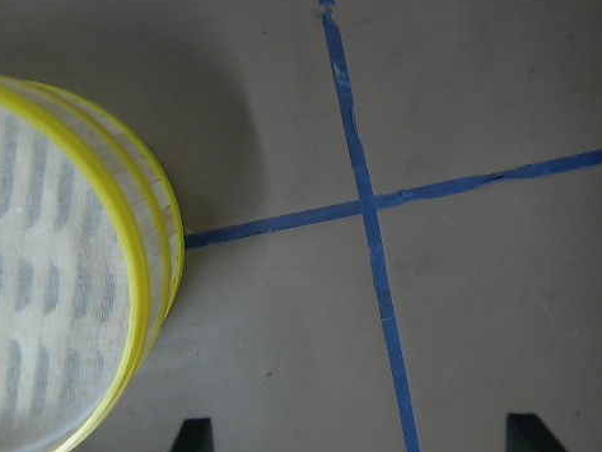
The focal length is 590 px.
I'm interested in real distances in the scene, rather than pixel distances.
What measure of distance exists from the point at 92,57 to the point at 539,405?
1.309ft

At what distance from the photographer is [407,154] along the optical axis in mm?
395

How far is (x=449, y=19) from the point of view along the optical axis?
37.7cm

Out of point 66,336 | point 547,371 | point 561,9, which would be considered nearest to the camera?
point 66,336

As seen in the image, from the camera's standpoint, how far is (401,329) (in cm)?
42.2

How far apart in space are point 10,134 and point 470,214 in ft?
0.938

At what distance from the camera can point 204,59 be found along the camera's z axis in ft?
1.271

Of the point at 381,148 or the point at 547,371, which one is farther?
the point at 547,371

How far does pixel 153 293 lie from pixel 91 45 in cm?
17.8

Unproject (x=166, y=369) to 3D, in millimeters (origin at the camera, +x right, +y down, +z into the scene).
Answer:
(-98, 105, 432)

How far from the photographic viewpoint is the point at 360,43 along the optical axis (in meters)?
0.382

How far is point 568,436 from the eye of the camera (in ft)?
1.433

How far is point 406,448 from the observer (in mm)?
441

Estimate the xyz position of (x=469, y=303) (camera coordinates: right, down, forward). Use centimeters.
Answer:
(12.0, 5.5, 41.6)

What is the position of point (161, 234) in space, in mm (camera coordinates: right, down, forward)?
(-81, 5, 342)

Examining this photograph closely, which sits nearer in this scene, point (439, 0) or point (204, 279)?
point (439, 0)

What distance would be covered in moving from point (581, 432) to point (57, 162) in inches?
16.00

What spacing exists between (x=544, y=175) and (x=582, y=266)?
72 mm

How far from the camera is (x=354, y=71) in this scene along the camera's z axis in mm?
386

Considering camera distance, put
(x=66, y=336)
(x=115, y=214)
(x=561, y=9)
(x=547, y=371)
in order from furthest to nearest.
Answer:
(x=547, y=371) → (x=561, y=9) → (x=66, y=336) → (x=115, y=214)

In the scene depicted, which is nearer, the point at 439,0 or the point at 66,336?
the point at 66,336

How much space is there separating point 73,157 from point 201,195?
13.1cm

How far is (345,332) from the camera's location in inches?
16.68
